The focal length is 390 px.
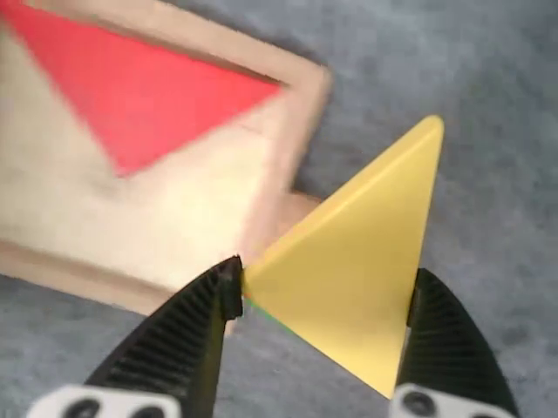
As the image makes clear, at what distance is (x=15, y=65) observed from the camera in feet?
0.458

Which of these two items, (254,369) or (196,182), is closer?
(196,182)

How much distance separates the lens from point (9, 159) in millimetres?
152

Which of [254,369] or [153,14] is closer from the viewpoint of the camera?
[153,14]

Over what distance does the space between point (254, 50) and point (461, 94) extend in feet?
0.254

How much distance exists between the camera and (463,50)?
0.460ft

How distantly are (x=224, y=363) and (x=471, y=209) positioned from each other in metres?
0.133

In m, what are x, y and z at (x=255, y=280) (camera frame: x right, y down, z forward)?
(-0.010, 0.022, 0.118)

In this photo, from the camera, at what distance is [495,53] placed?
0.461ft

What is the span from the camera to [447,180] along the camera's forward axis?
0.159 metres

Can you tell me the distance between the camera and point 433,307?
105mm

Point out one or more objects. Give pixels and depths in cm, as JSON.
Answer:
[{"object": "yellow triangle", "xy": [353, 269], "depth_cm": 11.5}]

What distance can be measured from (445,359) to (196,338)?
5.6 centimetres

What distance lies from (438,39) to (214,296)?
115 mm

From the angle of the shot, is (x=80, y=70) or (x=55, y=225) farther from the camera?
(x=55, y=225)

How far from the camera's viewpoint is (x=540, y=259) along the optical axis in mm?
173

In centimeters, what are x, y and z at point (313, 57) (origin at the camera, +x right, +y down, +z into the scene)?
(0.9, -5.5, 14.1)

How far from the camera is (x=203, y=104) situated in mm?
137
